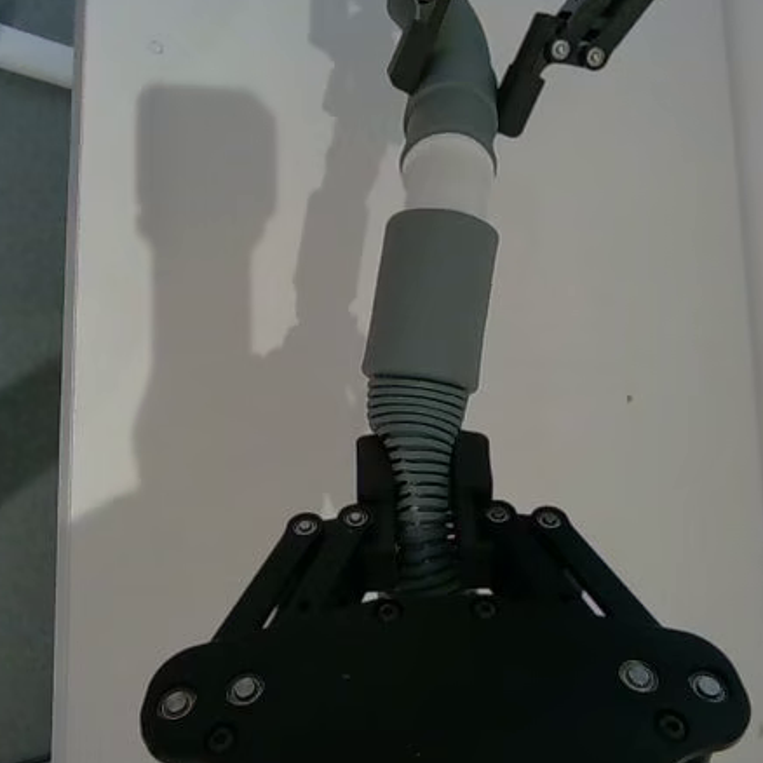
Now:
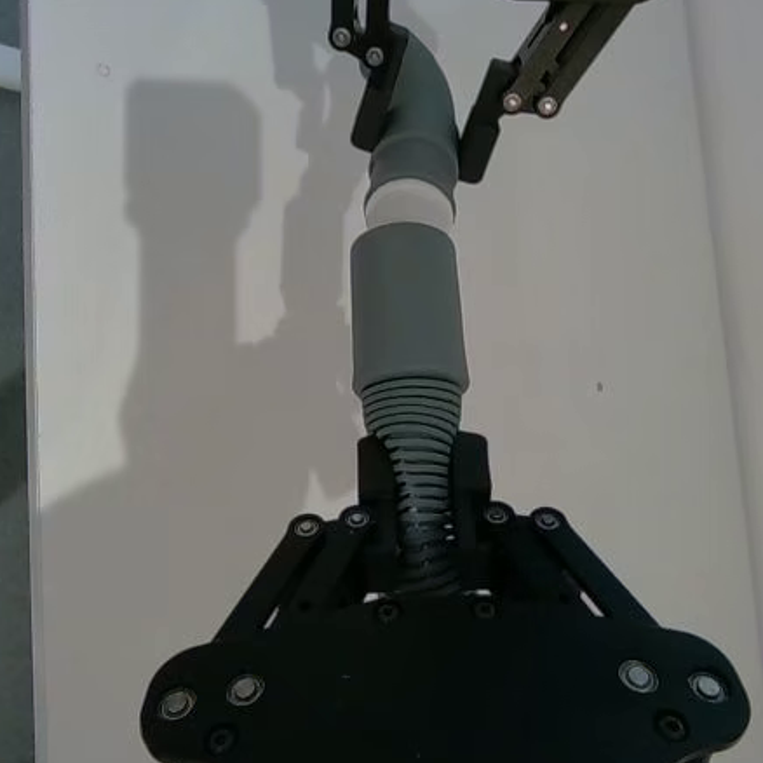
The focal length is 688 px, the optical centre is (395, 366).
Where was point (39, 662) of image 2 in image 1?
[57, 644]
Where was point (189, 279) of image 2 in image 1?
[224, 264]
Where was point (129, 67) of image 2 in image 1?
[175, 48]
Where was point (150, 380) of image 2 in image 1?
[182, 363]
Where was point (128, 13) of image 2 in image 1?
out of view
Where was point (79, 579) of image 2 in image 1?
[102, 561]
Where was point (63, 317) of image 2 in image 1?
[98, 295]
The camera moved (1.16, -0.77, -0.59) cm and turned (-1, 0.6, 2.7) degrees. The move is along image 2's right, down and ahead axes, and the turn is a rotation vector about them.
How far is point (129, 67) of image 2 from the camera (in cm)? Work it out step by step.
Match in image 1: (175, 48)
Lens distortion: small
Without the rotation = (175, 48) rotated by (1, -0.6, -2.7) degrees = (150, 43)
Parallax in y = 43 − 67 = -24 px
Pixels from centre = 43 − 366 = -323 px
Depth = (focal length × move down − pixels from centre × move ahead) ÷ parallax = (688 × (-0.77) − (-323) × (-0.59)) ÷ (-24) = (-529.76 − 190.57) ÷ (-24) = -720.33 ÷ (-24) = 30.0 cm
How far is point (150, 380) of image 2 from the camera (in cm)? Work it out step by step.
Match in image 1: (182, 363)
Lens distortion: small
Without the rotation = (182, 363) rotated by (1, -0.6, -2.7) degrees = (174, 361)
Parallax in x = 174 − 150 = 24 px
Pixels from centre = 174 − 395 = -221 px
Depth = (focal length × move right − pixels from centre × move ahead) ÷ parallax = (688 × 1.16 − (-221) × (-0.59)) ÷ 24 = (798.08 − 130.39) ÷ 24 = 667.69 ÷ 24 = 27.8 cm
